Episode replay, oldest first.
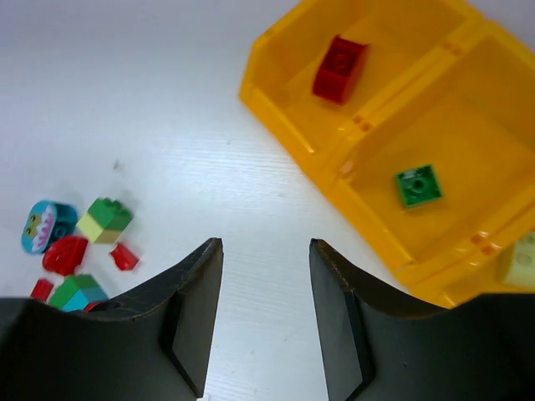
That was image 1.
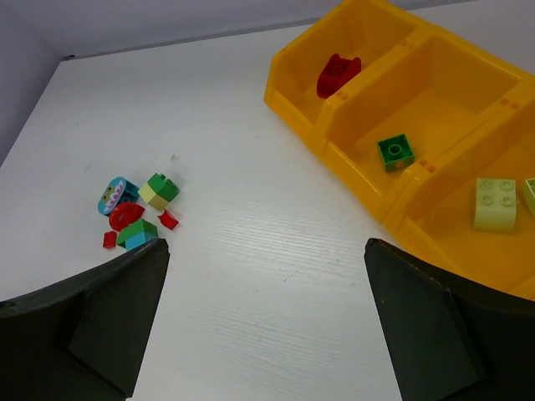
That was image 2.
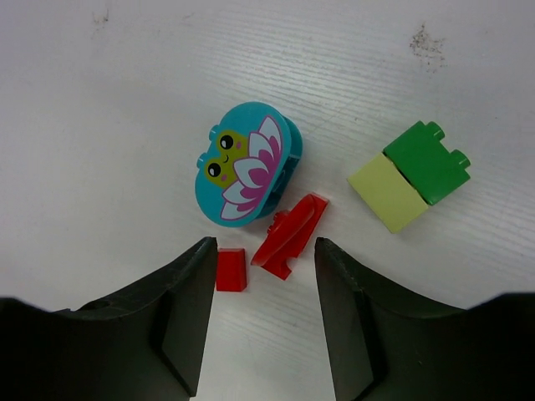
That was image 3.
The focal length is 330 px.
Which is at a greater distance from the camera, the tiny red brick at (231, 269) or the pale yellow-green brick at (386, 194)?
tiny red brick
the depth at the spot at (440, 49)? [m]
0.158
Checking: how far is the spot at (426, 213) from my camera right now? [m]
0.165
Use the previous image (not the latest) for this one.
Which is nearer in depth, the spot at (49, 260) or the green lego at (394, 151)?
green lego at (394, 151)
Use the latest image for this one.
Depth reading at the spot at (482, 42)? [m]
0.153
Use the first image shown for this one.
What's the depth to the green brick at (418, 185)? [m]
0.289
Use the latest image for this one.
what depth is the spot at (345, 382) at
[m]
0.093
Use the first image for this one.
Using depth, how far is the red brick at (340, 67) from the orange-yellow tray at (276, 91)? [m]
0.075
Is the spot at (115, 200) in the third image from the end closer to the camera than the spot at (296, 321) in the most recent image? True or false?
false
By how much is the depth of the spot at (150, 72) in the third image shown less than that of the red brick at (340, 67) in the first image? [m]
0.095
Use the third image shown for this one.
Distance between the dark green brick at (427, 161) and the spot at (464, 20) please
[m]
0.077
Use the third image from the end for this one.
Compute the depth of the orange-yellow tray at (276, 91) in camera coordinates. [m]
0.347
